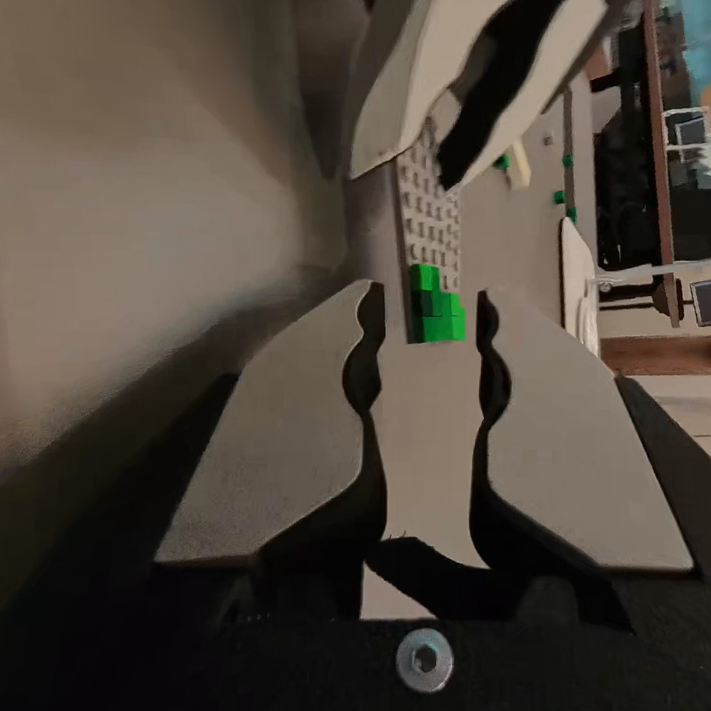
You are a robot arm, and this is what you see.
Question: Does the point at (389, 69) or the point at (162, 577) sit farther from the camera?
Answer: point at (389, 69)

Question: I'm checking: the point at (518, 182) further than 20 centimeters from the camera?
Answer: Yes

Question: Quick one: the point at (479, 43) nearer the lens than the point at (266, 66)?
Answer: No

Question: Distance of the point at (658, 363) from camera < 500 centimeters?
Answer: Yes

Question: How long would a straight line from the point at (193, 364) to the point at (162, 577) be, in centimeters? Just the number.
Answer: 5.9

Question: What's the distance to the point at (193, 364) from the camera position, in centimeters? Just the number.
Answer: 11.8

